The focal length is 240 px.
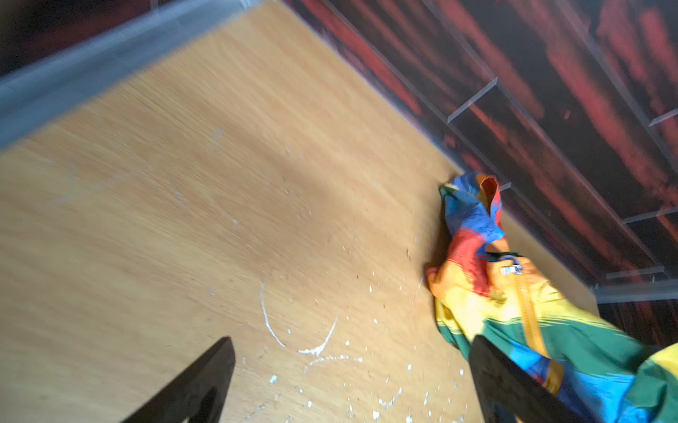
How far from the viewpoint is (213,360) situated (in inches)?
3.19

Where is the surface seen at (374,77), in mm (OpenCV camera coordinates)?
(67, -255, 481)

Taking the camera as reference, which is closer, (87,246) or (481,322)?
(87,246)

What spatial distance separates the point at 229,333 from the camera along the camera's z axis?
0.227m

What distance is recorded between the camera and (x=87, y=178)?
8.37 inches

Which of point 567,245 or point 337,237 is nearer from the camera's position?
point 337,237

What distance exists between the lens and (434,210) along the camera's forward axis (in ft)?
1.497

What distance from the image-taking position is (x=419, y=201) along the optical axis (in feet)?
1.450

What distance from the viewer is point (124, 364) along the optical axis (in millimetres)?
187

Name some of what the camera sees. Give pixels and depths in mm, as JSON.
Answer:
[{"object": "yellow zipper", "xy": [530, 318], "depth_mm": 312}]

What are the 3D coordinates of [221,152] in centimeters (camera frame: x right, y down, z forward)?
(-14.2, -6.5, 28.2)

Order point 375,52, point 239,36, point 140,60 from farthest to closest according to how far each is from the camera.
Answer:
1. point 375,52
2. point 239,36
3. point 140,60

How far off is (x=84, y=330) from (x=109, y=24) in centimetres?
31.7

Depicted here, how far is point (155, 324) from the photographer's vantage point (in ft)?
0.668

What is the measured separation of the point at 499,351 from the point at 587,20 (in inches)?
18.74

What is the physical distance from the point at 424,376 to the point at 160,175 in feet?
1.279

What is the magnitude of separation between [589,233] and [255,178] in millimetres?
789

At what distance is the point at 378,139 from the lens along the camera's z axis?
1.454ft
